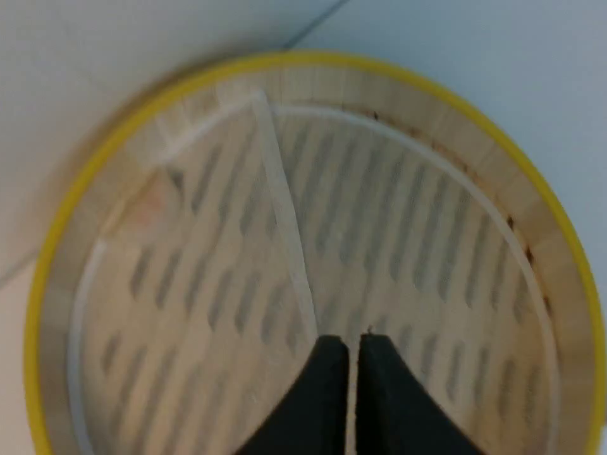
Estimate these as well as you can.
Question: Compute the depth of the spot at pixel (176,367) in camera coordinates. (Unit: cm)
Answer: 28.4cm

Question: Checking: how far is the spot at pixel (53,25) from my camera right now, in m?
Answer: 0.216m

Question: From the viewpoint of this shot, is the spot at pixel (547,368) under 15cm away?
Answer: No

